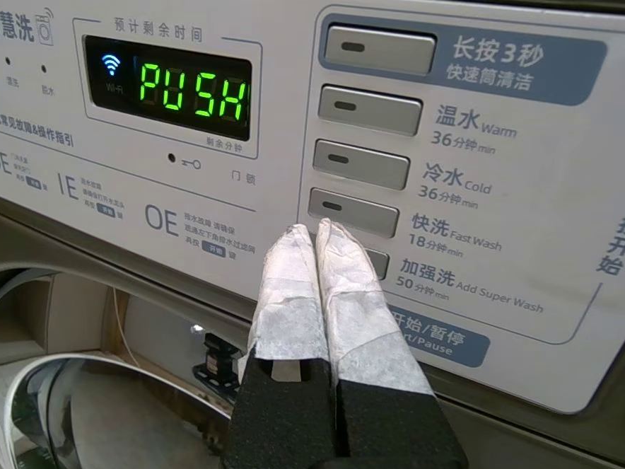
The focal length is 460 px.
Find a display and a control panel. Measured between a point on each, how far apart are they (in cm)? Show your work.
Display: pixel (194, 91), depth ≈ 16.6 cm
Control panel: pixel (529, 177), depth ≈ 12.6 cm
Offset in the image plane ≈ 10.8 cm
Depth offset = 16.6 - 12.6 = 4.0 cm
Total distance = sqrt(offset in the image plane^2 + depth offset^2) = sqrt(10.8^2 + 4.0^2) = 11.5 cm
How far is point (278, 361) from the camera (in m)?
0.090
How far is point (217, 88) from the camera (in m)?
0.161
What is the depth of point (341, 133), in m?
0.146
